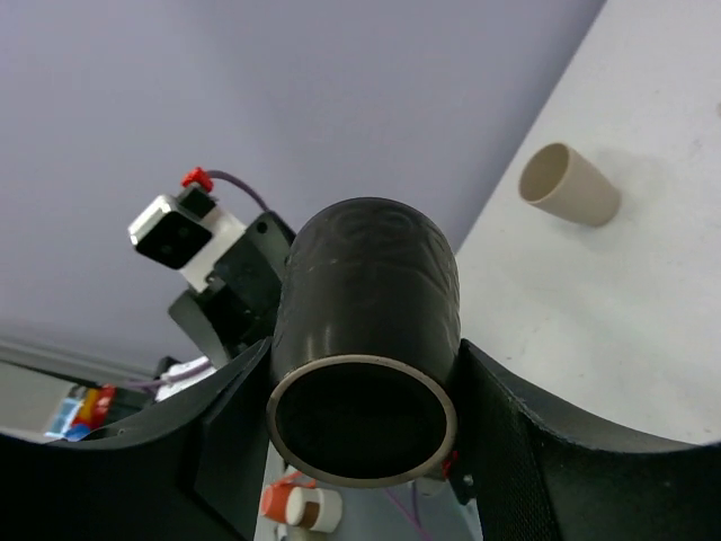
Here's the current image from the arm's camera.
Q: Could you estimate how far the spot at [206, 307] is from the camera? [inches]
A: Approximately 12.3 in.
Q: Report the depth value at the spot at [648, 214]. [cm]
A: Approximately 49.6 cm.
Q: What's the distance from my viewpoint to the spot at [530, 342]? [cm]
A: Approximately 58.5 cm.
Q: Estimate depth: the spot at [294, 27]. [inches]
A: Approximately 24.9 in.
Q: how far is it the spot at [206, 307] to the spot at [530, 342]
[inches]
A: Approximately 16.9 in.
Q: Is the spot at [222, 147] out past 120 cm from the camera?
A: No.
